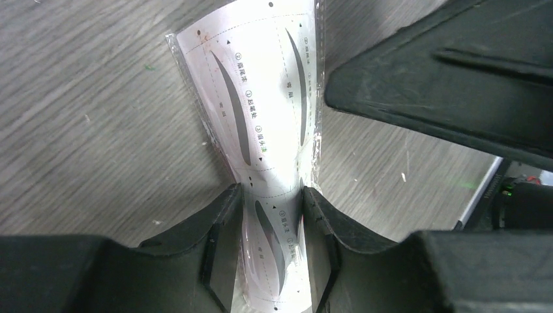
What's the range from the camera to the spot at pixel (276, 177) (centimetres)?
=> Approx. 12.7 centimetres.
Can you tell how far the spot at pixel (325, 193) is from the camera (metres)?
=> Approx. 0.188 metres.
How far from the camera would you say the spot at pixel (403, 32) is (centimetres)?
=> Approx. 8.5 centimetres.
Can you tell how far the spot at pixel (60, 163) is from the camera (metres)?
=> Approx. 0.115 metres.
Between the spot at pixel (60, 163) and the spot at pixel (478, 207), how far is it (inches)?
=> Approx. 13.7 inches.
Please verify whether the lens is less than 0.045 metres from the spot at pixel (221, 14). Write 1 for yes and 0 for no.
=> 0
